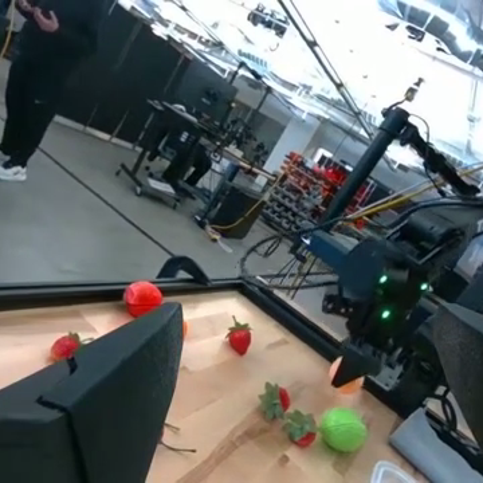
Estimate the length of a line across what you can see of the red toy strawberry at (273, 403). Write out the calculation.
Real span ≈ 3.7 cm
Opposite edges: (267, 417), (281, 387)
Span in pixels = √((281 − 267)² + (417 − 387)²) = 33 px
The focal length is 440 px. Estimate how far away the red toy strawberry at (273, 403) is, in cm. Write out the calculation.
Depth = focal length × real span / span in pixels = 440 × 3.7 / 33 = 49.3 cm
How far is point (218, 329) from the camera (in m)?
0.647
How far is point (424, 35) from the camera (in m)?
3.950
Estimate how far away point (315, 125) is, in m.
4.745
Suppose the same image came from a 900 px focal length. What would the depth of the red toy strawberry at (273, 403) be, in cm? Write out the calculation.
Depth = focal length × real span / span in pixels = 900 × 3.7 / 33 = 100.9 cm
